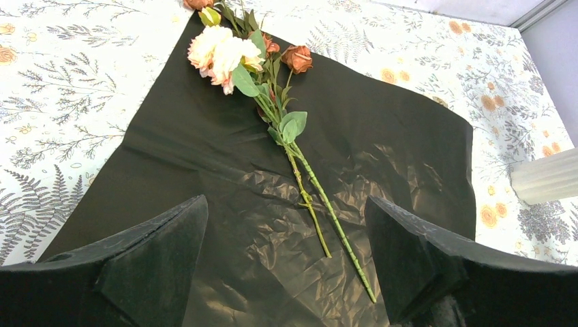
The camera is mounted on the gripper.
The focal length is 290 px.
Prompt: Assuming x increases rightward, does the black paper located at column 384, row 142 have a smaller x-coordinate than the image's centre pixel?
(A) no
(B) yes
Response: A

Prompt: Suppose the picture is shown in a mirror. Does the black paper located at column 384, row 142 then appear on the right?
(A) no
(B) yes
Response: A

